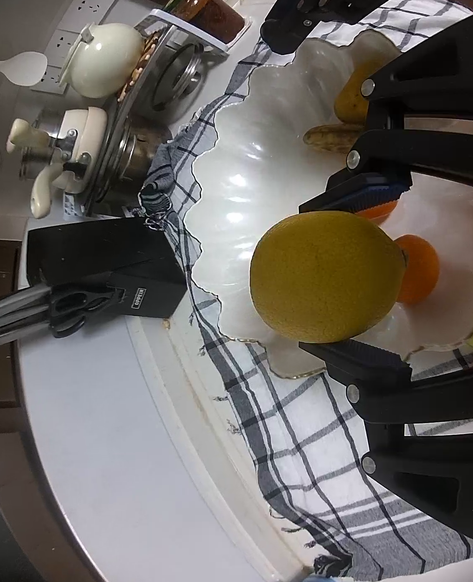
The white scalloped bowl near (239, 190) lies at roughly 256 mm from the camera.
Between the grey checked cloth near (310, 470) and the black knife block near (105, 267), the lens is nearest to the grey checked cloth.
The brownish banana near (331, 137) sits 175 mm from the camera.
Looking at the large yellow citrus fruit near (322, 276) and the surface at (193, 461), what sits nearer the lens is the large yellow citrus fruit near (322, 276).
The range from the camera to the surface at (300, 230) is 84 mm.
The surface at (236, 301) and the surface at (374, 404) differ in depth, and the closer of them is the surface at (374, 404).
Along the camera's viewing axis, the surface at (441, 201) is 139 mm out.
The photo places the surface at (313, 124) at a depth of 210 mm.
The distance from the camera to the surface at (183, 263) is 370 mm.
